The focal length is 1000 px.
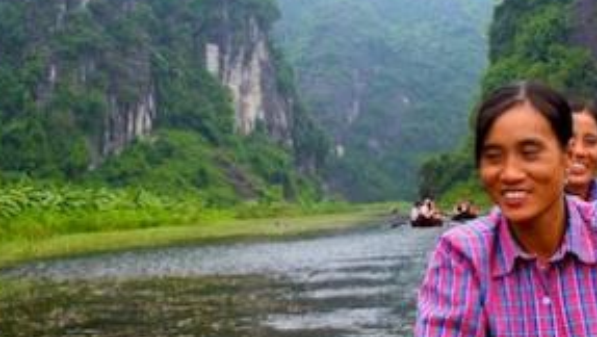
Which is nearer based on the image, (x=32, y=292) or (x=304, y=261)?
(x=32, y=292)

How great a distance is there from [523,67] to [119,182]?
25303 millimetres

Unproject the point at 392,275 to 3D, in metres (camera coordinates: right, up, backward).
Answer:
(1.14, -1.30, -12.19)

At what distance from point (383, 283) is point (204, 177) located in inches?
2100

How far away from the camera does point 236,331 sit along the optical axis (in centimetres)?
803

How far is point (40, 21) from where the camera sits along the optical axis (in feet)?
209

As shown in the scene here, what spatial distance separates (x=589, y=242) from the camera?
2.09 metres

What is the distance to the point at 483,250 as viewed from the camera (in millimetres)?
2140

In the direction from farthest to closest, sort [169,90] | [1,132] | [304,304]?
[169,90] > [1,132] > [304,304]

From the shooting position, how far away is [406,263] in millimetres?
14043

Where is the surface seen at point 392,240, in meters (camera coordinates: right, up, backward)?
(1.98, -1.51, -21.12)

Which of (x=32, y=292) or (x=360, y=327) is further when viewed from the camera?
(x=32, y=292)

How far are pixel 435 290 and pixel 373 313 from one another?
6660mm

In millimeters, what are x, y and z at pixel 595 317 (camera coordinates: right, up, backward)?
(616, -308, -2079)

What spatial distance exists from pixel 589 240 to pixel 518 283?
0.17 meters

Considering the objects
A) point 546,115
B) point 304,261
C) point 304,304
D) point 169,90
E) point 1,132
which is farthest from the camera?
point 169,90

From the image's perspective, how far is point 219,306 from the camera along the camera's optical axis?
966 cm

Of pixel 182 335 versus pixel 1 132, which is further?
pixel 1 132

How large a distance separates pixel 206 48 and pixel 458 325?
7828 centimetres

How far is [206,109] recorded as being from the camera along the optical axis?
74.5 metres

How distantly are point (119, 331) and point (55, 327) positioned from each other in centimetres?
61

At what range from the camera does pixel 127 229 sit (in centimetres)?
2820

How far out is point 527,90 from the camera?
2.07m
